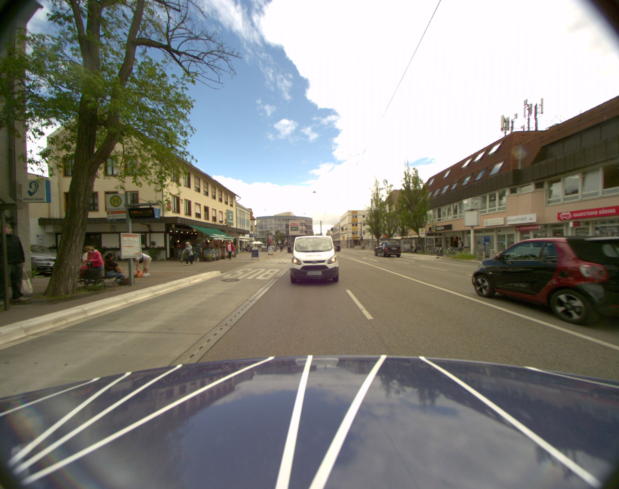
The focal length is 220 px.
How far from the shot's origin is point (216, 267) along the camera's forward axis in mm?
15805

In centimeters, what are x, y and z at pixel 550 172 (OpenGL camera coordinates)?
(2041, 634, -1853)

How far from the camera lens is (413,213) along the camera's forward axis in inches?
1174

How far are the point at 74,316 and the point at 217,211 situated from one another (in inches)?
1058

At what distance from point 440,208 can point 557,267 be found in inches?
1361

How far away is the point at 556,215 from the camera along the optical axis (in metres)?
18.9

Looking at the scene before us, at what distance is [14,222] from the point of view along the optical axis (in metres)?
7.60

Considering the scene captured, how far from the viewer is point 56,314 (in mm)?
5023

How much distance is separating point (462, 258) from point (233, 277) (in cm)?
1918

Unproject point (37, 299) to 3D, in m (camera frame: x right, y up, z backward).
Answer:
(-8.10, -1.54, -6.44)

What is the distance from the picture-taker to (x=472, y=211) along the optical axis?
18.8 metres

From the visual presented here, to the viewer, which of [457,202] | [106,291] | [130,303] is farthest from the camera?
[457,202]

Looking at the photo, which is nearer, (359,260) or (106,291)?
(106,291)

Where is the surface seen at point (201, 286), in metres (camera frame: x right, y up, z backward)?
(-4.41, -1.61, -8.80)

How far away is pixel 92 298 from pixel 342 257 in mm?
20581

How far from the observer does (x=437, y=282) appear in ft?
28.0

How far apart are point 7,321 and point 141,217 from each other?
4019mm

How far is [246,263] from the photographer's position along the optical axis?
18701mm

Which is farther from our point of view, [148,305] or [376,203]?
[376,203]

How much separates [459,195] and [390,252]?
51.7ft

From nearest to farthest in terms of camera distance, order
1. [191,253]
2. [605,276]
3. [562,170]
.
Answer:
[605,276] < [191,253] < [562,170]

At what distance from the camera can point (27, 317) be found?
16.0 feet

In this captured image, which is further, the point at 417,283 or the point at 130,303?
the point at 417,283
